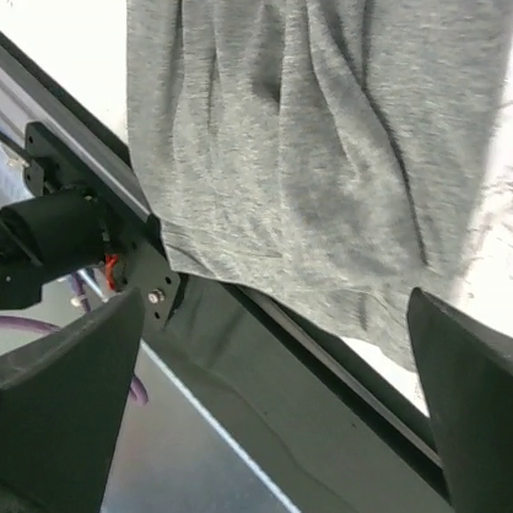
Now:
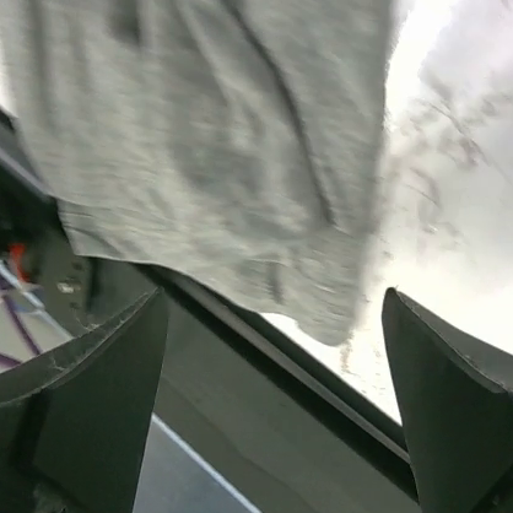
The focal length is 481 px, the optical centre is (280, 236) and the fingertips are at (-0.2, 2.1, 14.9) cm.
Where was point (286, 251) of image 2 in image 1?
[380, 285]
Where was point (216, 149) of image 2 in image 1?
[327, 191]
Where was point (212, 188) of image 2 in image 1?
[322, 225]
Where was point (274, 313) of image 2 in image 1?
[355, 338]
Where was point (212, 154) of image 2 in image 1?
[324, 195]
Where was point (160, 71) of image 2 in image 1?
[289, 123]
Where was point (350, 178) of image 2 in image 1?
[448, 228]
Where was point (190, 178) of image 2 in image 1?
[303, 215]
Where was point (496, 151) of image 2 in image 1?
out of view
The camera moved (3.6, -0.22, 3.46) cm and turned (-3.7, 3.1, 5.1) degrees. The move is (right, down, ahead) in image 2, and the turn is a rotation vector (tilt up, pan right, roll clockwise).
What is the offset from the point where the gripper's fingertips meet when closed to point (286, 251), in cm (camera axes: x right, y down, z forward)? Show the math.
In image 1: (380, 285)
Lens distortion: small
Corrected for the turn = (380, 285) rotated by (3.7, -3.1, -5.1) degrees = (355, 246)
Disparity in x = 355 − 286 = 69 px
Pixels from centre = 355 − 280 = 75 px
Depth = (focal length × move right − pixels from centre × move ahead) ÷ disparity = (481 × 3.6 − 75 × 3.46) ÷ 69 = (1731.6 − 259.5) ÷ 69 = 1472.1 ÷ 69 = 21.3 cm
Right of the camera = (x − centre x) × depth ÷ focal length = (286 − 280) × 21.3 ÷ 481 = 0.3 cm
Down from the camera = (y − centre y) × depth ÷ focal length = (251 − 236) × 21.3 ÷ 481 = 0.7 cm
Offset = (right, down, depth) − fingertips = (0.3, 0.7, 21.3) − (-0.2, 2.1, 14.9) = (0.5, -1.4, 6.4) cm
Between the fingers? no
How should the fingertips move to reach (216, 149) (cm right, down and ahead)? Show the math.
In image 1: (327, 191)
Lens distortion: small
Corrected for the turn = (327, 191) rotated by (3.7, -3.1, -5.1) degrees = (296, 157)
Disparity in x = 296 − 216 = 80 px
Pixels from centre = 296 − 280 = 16 px
Depth = (focal length × move right − pixels from centre × move ahead) ÷ disparity = (481 × 3.6 − 16 × 3.46) ÷ 80 = (1731.6 − 55.36) ÷ 80 = 1676.24 ÷ 80 = 21.0 cm
Right of the camera = (x − centre x) × depth ÷ focal length = (216 − 280) × 21.0 ÷ 481 = -2.8 cm
Down from the camera = (y − centre y) × depth ÷ focal length = (149 − 236) × 21.0 ÷ 481 = -3.8 cm
Offset = (right, down, depth) − fingertips = (-2.8, -3.8, 21.0) − (-0.2, 2.1, 14.9) = (-2.6, -5.9, 6.1) cm
Between the fingers? no
